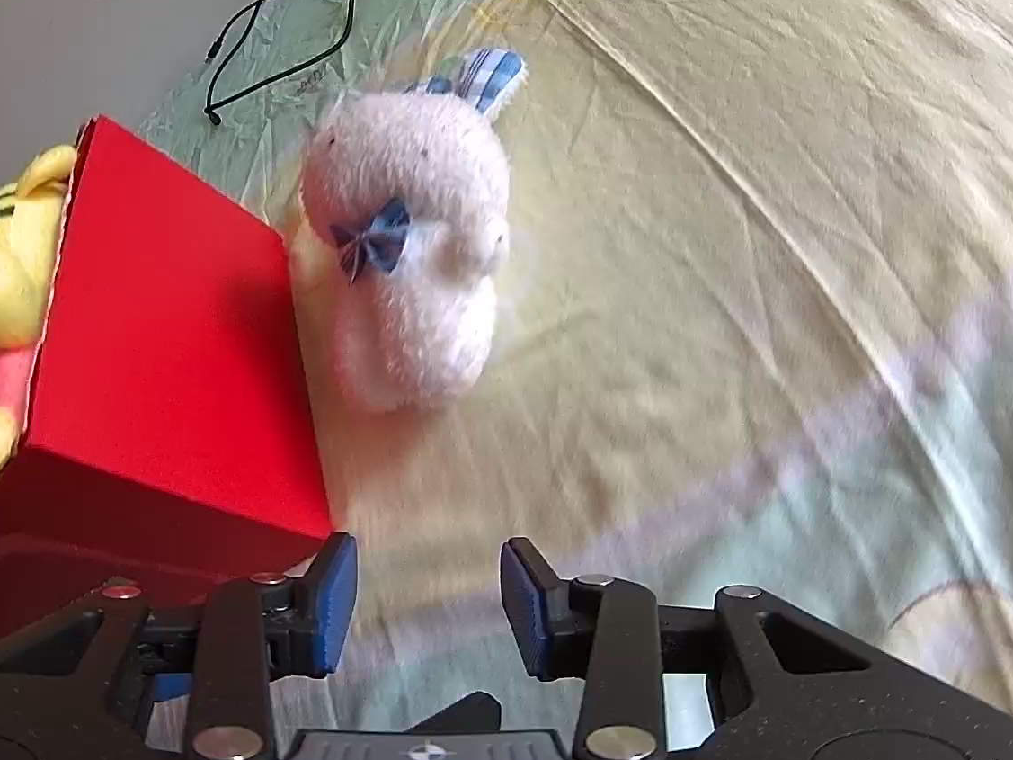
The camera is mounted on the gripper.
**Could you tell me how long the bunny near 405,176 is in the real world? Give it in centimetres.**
11.9 cm.

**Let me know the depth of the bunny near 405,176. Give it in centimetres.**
21.7 cm.

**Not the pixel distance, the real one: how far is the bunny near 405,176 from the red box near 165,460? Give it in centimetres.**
12.3 cm.

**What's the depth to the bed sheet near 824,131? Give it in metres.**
0.184 m.

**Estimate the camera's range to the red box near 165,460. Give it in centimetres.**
20.6 cm.

